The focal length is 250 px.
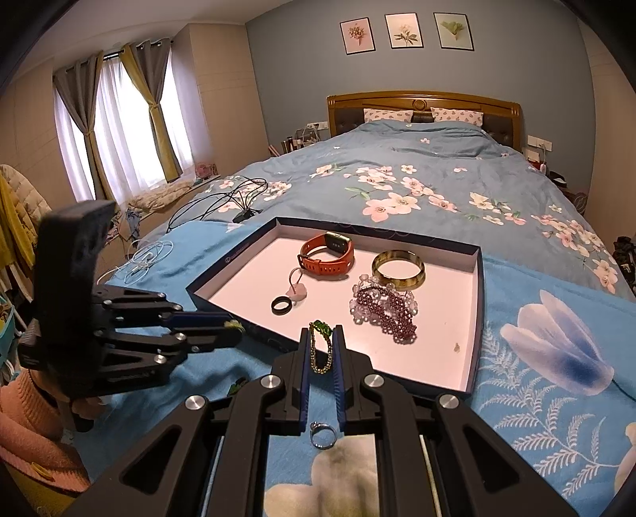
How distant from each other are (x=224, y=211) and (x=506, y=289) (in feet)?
2.805

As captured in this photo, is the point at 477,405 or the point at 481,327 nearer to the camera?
the point at 477,405

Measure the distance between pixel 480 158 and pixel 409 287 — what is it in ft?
4.625

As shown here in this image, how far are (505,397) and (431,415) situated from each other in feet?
0.455

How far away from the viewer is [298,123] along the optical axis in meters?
2.364

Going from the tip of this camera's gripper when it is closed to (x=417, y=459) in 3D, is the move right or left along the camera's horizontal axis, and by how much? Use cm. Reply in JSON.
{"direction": "right", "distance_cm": 2.4}

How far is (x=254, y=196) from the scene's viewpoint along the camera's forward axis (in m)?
0.897

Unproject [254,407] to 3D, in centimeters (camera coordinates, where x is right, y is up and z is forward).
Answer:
(-2.0, -4.1, 6.6)

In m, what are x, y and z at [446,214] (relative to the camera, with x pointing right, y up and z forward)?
(0.303, 0.145, 0.514)

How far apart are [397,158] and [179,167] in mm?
2284

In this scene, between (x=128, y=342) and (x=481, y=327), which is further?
(x=481, y=327)

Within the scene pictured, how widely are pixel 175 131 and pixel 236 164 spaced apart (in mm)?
862

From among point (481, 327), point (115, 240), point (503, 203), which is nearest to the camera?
point (481, 327)

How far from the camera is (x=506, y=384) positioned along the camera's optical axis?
141 millimetres

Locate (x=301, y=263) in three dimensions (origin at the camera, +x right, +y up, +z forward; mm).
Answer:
(-23, 15, 306)

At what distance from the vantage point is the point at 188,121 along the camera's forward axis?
2026 millimetres

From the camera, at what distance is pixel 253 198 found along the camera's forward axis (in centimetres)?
89.9

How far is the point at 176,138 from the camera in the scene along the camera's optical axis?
205.7cm

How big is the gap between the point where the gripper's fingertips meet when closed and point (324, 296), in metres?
0.134

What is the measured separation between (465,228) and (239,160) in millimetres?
2663

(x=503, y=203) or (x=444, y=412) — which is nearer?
(x=444, y=412)

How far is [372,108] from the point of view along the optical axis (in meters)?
1.791

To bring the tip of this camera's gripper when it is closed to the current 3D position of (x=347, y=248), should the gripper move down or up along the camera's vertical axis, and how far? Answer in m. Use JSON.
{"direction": "up", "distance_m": 0.071}

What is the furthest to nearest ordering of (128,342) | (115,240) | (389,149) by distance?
1. (115,240)
2. (389,149)
3. (128,342)

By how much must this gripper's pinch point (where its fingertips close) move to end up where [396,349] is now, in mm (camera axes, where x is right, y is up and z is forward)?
(65, -27, 67)

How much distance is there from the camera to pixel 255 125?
8.137 ft

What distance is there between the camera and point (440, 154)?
1.109 meters
